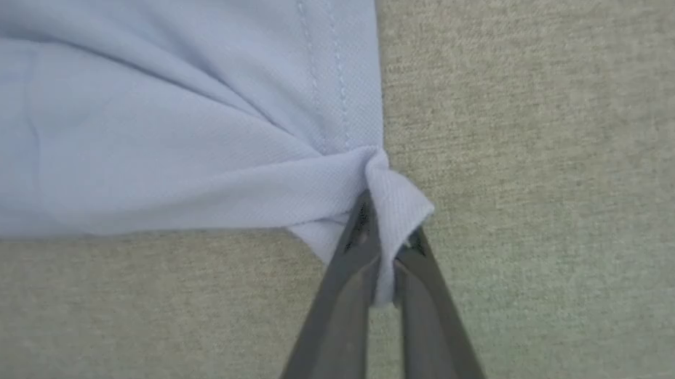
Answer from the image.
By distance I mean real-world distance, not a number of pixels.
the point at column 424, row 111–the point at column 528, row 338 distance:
7.5 cm
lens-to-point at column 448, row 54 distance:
9.1 cm
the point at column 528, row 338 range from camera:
10.5 cm
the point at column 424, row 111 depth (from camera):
9.5 cm
